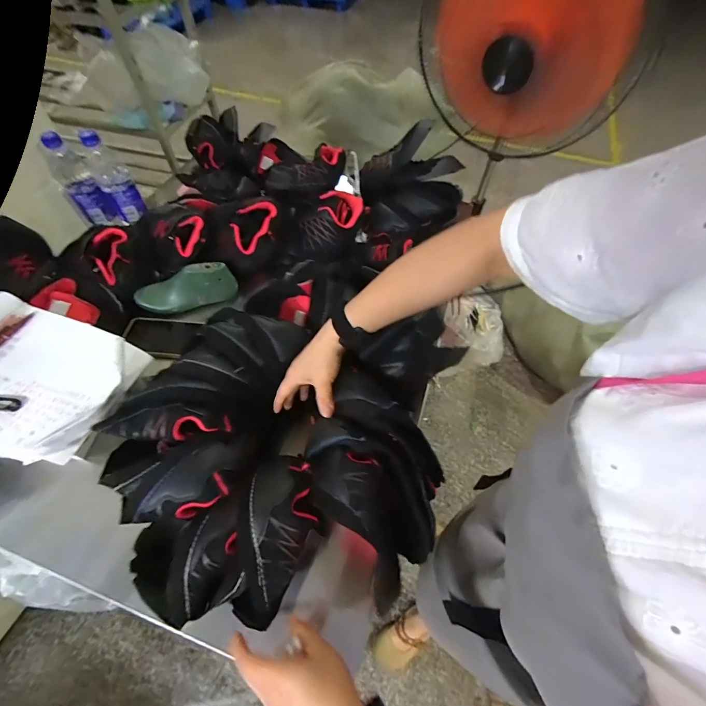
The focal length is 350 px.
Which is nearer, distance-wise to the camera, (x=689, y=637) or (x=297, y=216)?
(x=689, y=637)

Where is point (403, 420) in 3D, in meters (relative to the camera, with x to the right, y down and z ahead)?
(0.060, 0.080, 0.415)

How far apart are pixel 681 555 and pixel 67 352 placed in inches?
27.94

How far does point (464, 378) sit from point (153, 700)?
1.425 m

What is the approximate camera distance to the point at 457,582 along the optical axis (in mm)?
519

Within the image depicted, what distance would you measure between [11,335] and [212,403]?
0.384m

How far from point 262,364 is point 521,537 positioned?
1.163ft

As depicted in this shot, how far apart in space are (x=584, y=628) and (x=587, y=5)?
1.064m

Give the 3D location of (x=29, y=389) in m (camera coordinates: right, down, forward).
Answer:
(-0.468, 0.052, 0.507)

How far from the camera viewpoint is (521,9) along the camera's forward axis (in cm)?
71.2

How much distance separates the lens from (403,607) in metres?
1.073

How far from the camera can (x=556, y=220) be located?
26.5 centimetres

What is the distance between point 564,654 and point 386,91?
1804 millimetres

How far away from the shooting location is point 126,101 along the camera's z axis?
0.945m

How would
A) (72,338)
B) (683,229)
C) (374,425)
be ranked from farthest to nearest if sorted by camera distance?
(72,338)
(374,425)
(683,229)

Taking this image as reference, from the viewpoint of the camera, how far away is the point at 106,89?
0.931m

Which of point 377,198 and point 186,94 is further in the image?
point 186,94

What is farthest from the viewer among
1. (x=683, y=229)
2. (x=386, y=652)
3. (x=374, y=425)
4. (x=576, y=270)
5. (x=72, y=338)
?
(x=386, y=652)

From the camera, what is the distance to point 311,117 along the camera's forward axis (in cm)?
149.0

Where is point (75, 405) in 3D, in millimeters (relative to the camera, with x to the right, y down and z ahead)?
(-393, 74, 495)

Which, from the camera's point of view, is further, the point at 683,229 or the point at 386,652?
the point at 386,652

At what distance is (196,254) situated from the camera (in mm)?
697

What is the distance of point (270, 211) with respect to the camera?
2.265ft
